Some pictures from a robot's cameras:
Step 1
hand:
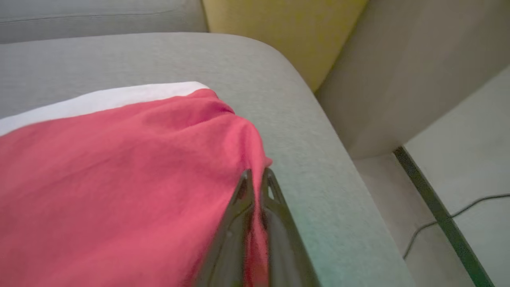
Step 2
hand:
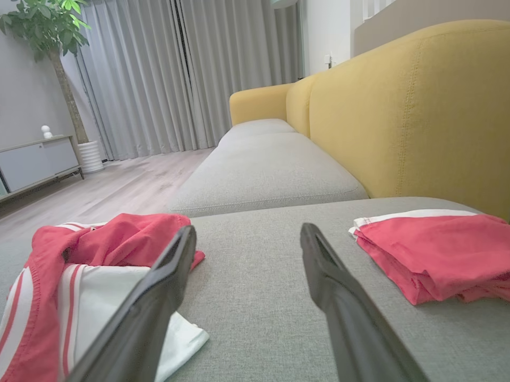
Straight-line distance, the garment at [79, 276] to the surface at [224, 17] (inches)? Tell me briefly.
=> Roughly 150.1 inches.
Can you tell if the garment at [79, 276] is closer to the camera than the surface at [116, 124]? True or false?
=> true
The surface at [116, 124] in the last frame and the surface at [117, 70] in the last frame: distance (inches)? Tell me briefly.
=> About 27.4 inches.
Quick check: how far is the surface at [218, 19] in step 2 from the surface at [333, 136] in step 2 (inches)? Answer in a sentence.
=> It's about 119.3 inches.
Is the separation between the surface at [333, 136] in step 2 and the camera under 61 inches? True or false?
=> true
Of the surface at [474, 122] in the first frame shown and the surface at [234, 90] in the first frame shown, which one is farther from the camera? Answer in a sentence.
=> The surface at [474, 122] in the first frame shown lies farther out.
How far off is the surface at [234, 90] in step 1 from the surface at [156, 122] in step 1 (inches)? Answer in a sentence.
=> They're about 3.7 inches apart.
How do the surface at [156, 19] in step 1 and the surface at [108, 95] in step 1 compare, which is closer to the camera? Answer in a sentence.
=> That's the surface at [108, 95] in step 1.
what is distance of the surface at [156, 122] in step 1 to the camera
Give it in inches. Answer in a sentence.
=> The surface at [156, 122] in step 1 sits about 6.2 inches away.
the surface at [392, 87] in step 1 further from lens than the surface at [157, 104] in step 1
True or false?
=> true
